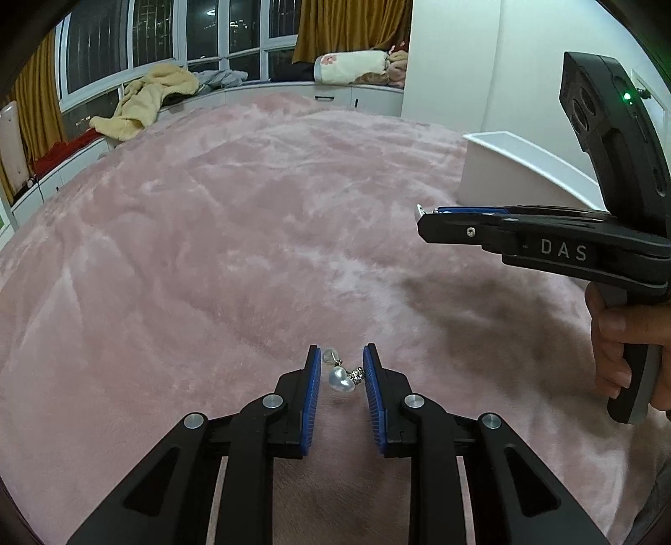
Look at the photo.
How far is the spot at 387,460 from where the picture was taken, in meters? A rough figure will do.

0.11 m from the camera.

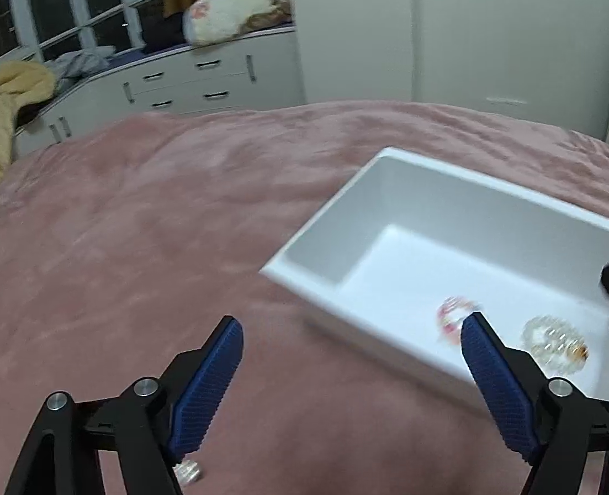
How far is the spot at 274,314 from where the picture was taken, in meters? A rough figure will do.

0.33 m from the camera.

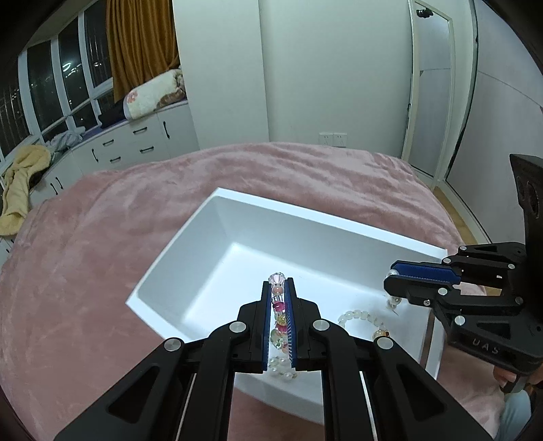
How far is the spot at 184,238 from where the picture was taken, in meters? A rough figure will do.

0.23 m from the camera.

